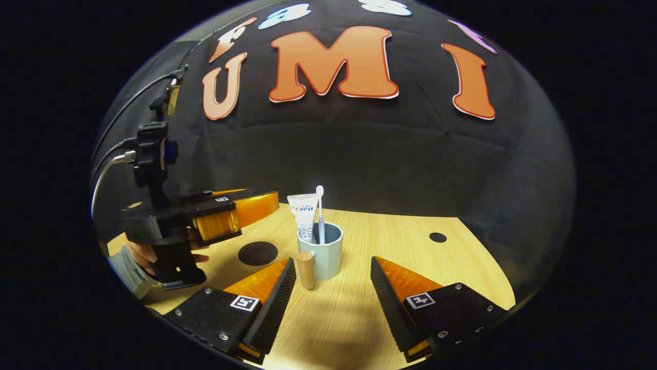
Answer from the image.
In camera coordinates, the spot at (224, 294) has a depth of 6.2 cm.
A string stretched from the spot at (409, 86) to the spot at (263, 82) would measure 41.5 cm.
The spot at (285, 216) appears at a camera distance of 49.2 cm.
